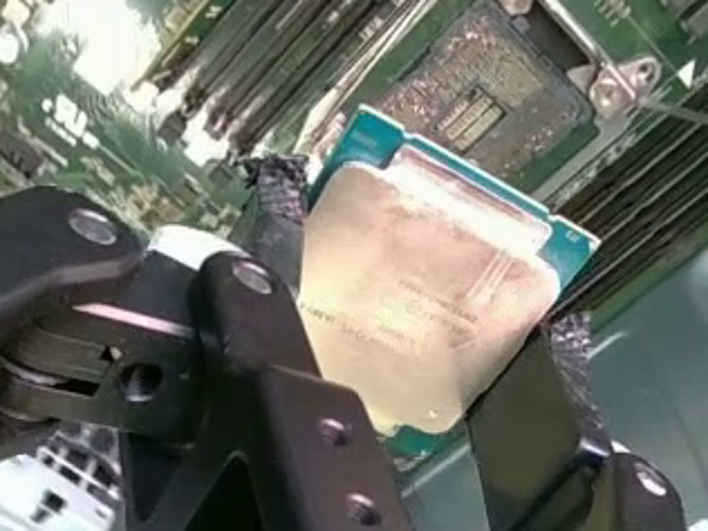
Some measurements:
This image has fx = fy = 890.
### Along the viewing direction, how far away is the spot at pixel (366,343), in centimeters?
14.9 centimeters or so.

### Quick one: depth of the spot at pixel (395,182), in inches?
About 5.4 inches.

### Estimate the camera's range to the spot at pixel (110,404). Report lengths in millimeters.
Close to 102 millimeters.

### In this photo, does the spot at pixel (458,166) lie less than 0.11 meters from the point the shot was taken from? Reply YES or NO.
NO

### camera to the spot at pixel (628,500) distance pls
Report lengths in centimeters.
Depth: 11.1 centimeters.

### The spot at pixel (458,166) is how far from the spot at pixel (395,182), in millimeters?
Close to 11 millimeters.

